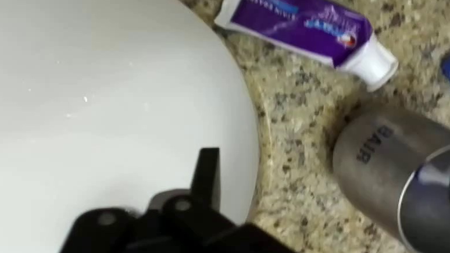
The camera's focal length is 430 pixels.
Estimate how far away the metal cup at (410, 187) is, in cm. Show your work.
Actual size ≈ 7.6 cm
Endpoints: (388, 232), (443, 126)
Apparent size = √((443 − 388)² + (232 − 126)²) = 119 px
Distance = focal length × actual size ÷ apparent size = 430 × 7.6 ÷ 119 = 27.5 cm
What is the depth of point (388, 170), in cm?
26.7
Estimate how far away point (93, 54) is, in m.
0.29
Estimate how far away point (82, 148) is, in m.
0.30
